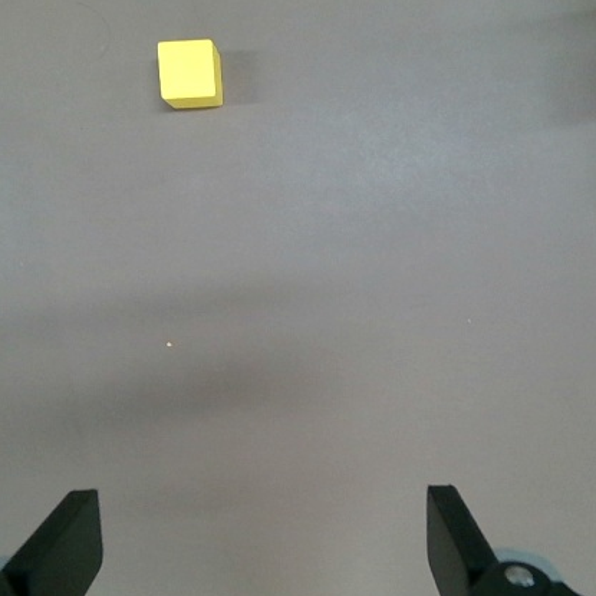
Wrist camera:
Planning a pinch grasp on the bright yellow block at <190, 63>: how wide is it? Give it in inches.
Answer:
I'd put it at 2.1 in.
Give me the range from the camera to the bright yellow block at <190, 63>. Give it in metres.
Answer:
Depth: 0.482 m.
